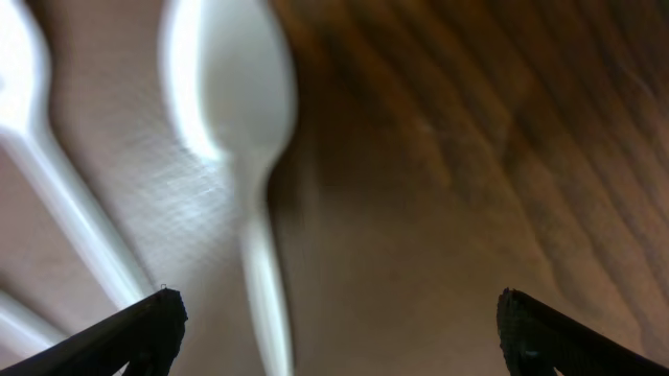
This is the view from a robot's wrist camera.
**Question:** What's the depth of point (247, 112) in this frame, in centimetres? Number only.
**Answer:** 11.1

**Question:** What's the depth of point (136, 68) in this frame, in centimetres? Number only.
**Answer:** 10.5

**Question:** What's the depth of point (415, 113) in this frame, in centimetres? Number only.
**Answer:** 11.5

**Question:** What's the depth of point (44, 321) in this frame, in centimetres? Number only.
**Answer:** 14.1

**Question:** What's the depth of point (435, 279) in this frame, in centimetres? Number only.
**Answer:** 14.5

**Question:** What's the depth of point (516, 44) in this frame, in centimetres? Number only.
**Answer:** 10.8

